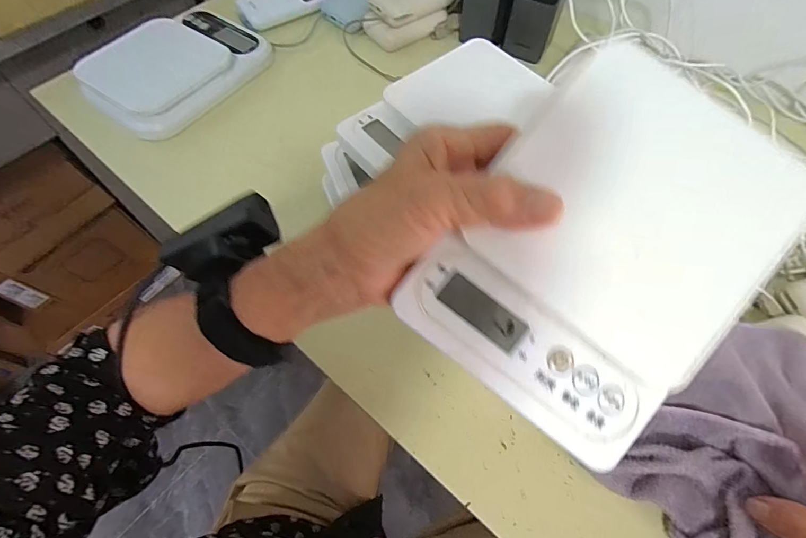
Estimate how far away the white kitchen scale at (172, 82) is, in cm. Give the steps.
Opposite edges: (105, 115), (233, 22)
Actual size ≈ 19.0 cm
Size in pixels = sqrt((233 - 105)^2 + (115 - 22)^2) = 158 px
Focal length ≈ 410 px
Depth = focal length * actual size / size in pixels = 410 * 19.0 / 158 = 49.3 cm
